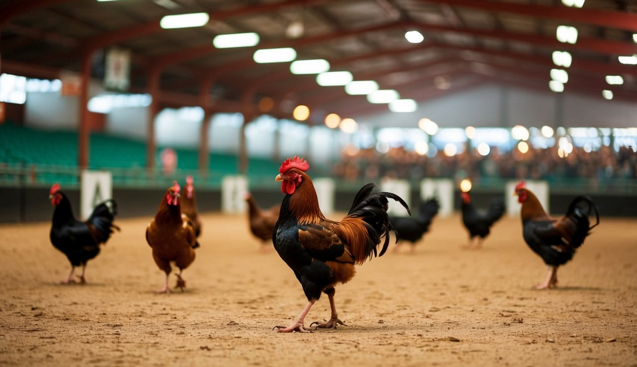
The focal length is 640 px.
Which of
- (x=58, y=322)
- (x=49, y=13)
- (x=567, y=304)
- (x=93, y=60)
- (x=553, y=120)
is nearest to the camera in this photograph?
(x=58, y=322)

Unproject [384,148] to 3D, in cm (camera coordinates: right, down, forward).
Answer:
(452, -238, 4425)

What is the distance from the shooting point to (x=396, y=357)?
5.07 metres

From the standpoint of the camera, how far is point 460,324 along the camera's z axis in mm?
6620

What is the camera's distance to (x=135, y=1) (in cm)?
2149

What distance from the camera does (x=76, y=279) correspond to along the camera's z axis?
31.6 feet

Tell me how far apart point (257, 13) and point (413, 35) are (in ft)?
25.2

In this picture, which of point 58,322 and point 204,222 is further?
point 204,222

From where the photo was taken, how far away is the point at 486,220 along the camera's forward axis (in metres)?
15.7

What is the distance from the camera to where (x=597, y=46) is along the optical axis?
898 inches

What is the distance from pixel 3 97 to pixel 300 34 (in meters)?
14.9

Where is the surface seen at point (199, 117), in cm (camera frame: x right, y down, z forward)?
(-736, -412, 3983)

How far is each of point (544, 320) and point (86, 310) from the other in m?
5.02

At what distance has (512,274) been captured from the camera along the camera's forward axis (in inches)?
432

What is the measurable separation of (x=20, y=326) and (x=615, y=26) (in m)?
17.6

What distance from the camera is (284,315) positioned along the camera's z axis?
717cm

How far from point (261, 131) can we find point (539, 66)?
61.0ft

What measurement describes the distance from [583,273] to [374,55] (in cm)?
2226

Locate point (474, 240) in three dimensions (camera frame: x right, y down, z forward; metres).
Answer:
(4.32, 1.57, 17.75)

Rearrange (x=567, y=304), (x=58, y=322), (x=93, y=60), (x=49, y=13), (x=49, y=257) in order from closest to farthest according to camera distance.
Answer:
(x=58, y=322) → (x=567, y=304) → (x=49, y=257) → (x=49, y=13) → (x=93, y=60)

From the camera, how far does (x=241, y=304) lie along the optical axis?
25.8ft

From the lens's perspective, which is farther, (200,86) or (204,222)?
(200,86)

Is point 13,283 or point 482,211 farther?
point 482,211
